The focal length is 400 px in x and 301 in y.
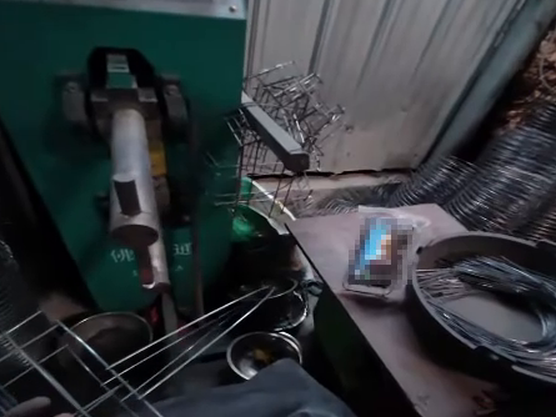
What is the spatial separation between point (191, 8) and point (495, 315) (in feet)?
2.712

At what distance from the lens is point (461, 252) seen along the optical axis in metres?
0.804

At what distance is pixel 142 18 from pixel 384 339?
70.5cm

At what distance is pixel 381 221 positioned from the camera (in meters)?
0.675

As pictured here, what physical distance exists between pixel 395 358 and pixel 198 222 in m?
0.483

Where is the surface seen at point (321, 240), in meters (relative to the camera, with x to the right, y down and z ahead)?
(0.094, 0.097, 0.836)

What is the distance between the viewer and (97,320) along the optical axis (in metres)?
1.031

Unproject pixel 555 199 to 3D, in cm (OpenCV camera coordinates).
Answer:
(87.4, -3.0, 122.2)

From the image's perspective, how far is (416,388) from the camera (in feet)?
1.805

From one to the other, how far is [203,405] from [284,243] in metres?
0.589

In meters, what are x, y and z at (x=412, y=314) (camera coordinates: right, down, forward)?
(0.243, 0.257, 0.682)

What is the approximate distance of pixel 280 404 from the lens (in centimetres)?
48.2

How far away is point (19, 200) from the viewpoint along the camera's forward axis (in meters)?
0.895

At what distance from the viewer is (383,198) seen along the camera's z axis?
172.4 centimetres

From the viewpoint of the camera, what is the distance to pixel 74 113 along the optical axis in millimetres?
566

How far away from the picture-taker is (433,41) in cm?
138.5
